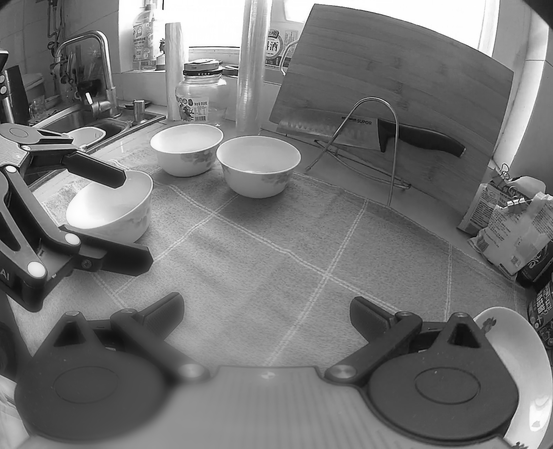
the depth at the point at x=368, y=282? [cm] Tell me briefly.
Depth: 25.9 cm.

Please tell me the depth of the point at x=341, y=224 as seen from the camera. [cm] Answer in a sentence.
I'd estimate 32.1 cm.

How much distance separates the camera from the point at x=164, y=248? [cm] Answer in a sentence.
The camera is 26.8 cm from the point at x=164, y=248.

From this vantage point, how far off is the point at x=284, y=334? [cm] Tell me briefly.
21.2 cm.

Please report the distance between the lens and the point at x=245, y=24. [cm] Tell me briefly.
Close to 32.4 cm.

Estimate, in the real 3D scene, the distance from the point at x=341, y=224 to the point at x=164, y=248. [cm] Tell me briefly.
Somewhere around 21.7 cm.

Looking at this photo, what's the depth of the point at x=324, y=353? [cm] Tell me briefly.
Roughly 20.0 cm.

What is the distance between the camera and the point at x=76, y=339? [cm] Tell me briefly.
6.4 cm from the camera.

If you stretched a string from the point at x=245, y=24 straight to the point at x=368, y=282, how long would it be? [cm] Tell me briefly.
approx 44.0 cm

